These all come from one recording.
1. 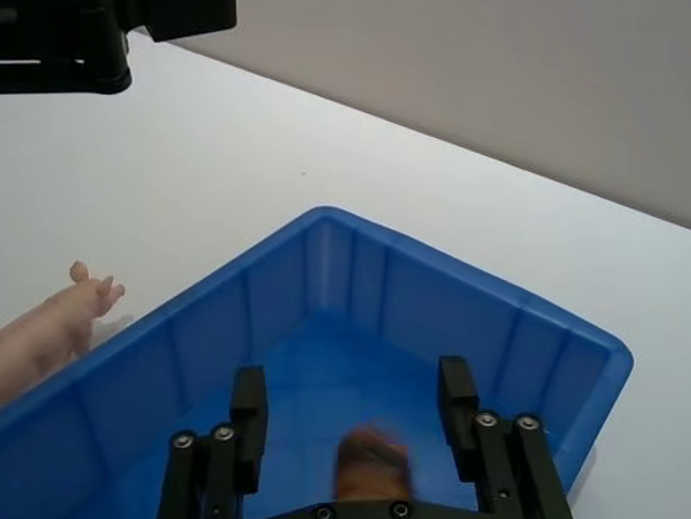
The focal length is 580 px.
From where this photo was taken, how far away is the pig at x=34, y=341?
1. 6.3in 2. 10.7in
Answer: 2
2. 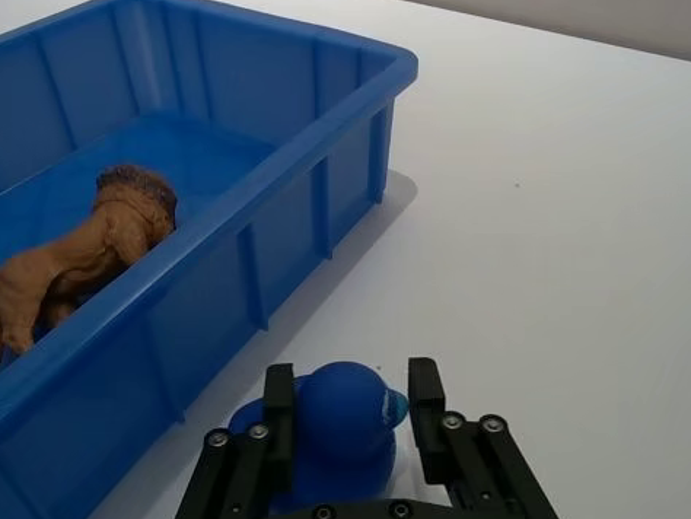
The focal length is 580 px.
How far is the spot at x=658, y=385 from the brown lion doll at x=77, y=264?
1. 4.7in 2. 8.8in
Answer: 2
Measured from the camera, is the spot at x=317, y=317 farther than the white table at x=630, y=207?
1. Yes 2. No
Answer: 2
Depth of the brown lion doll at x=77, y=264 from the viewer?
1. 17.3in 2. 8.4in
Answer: 2
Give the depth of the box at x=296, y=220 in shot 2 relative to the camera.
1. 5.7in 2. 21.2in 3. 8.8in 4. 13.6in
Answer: 3
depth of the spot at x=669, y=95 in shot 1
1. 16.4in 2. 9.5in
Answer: 1
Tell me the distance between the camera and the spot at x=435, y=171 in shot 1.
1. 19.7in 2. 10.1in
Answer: 1
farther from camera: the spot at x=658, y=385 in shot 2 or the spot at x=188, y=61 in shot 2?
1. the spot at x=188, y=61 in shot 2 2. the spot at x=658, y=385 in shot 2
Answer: 1
